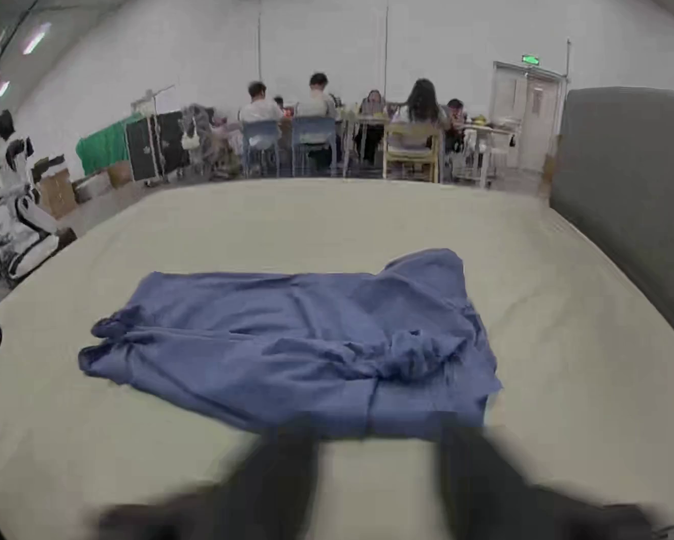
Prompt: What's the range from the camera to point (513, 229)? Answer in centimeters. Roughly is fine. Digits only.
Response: 73

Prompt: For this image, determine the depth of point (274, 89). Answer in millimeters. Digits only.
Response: 5361

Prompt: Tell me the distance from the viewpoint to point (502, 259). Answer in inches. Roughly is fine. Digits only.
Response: 23

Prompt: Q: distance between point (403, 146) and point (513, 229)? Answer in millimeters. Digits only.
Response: 2324

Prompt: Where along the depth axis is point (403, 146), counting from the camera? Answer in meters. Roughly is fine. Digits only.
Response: 2.75

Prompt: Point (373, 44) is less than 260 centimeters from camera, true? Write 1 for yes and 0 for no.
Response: 0

